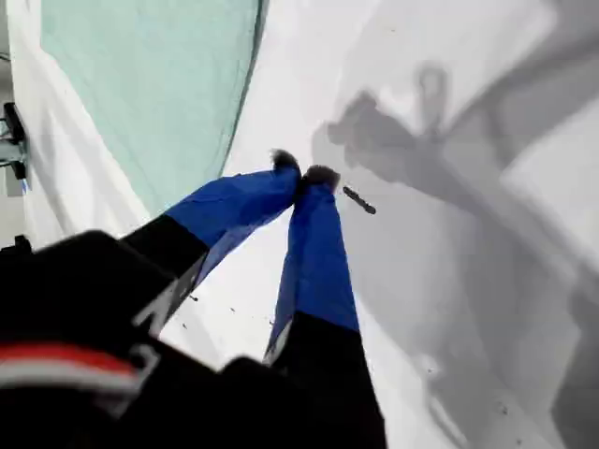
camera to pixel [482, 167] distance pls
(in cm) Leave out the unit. 15.2
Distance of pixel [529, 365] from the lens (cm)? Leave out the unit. 15.8
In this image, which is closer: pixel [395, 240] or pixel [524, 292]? pixel [524, 292]
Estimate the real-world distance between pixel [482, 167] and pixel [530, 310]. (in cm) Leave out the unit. 5.0
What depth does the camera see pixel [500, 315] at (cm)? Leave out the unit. 16.1
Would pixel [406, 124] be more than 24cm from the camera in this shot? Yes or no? No
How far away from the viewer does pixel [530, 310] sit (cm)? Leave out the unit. 15.3
